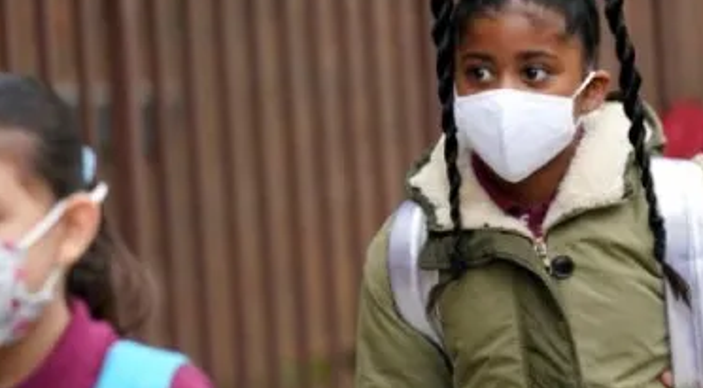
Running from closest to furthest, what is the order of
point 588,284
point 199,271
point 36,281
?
point 36,281
point 588,284
point 199,271

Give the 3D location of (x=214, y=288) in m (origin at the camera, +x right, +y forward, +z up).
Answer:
(-0.39, 14.61, -0.27)

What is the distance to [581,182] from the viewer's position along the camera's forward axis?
313 inches

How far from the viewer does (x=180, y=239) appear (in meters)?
14.1

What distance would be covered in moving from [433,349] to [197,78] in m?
6.10

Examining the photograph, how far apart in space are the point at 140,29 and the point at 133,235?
1.18m

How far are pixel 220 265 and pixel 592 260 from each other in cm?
673

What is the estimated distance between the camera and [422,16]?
625 inches

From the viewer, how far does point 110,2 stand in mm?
13482

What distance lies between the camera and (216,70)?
14319mm

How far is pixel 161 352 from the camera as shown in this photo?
260 inches

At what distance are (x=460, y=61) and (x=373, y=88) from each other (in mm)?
7593

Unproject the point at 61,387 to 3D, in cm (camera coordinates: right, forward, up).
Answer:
(-36, 637, -24)

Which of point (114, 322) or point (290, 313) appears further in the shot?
point (290, 313)

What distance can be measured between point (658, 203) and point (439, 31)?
457 millimetres

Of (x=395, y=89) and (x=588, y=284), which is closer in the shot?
(x=588, y=284)

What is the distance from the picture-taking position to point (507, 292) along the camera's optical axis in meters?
7.90

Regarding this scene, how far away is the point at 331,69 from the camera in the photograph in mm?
15494

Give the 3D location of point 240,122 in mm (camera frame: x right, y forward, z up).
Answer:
(-320, 14801, 208)

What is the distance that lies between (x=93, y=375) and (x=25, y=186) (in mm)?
255

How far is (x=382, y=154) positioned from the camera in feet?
51.8

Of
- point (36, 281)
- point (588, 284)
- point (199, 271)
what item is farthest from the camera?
point (199, 271)
